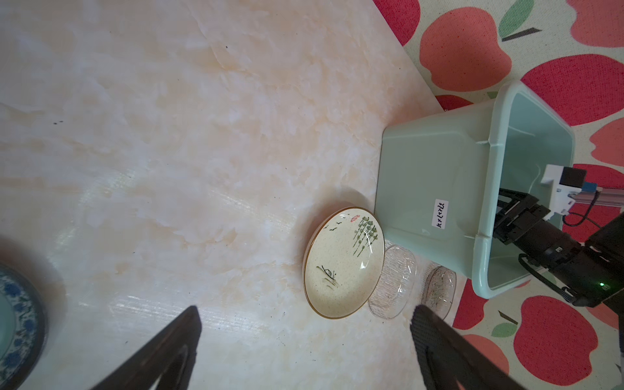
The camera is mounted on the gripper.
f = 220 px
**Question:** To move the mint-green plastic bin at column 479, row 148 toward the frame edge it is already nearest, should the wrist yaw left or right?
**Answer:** left

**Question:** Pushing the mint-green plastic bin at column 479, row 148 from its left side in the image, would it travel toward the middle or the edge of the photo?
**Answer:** the edge

